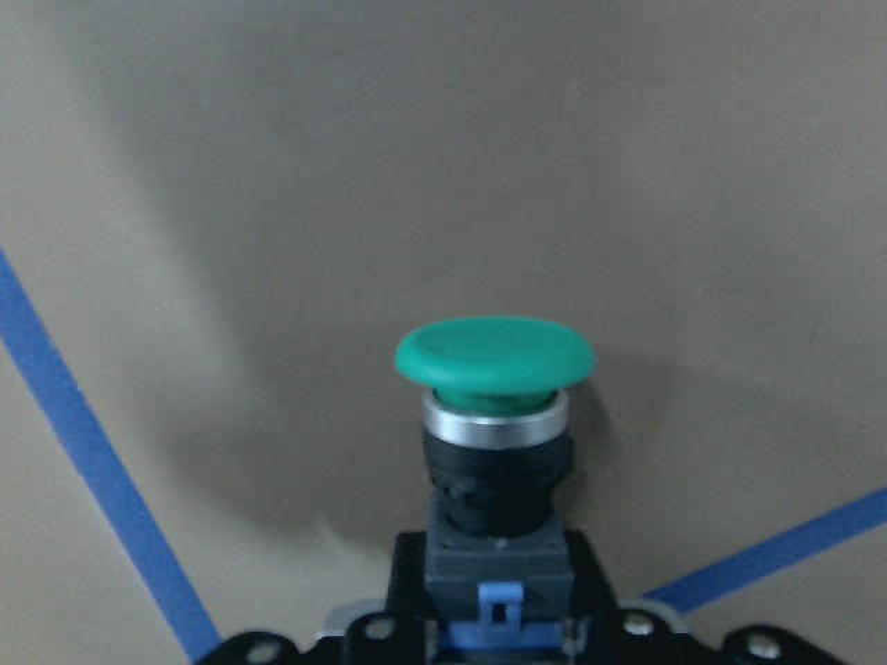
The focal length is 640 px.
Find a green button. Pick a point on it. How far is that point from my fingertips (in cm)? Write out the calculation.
Where the fingertips would meet: at (496, 565), depth ≈ 16.0 cm
Green button: at (491, 366), depth ≈ 12.0 cm
Ahead = object depth - fingertip depth = 12.0 - 16.0 = -4.0 cm
Right of the fingertips ≈ -0.4 cm
Down from the fingertips ≈ -5.2 cm
Total distance = √(ahead² + right² + down²) = √((-4.0)² + (-0.4)² + (-5.2)²) = 6.6 cm
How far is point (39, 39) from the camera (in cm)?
13.6
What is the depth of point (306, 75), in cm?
14.1
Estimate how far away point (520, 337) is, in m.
0.132
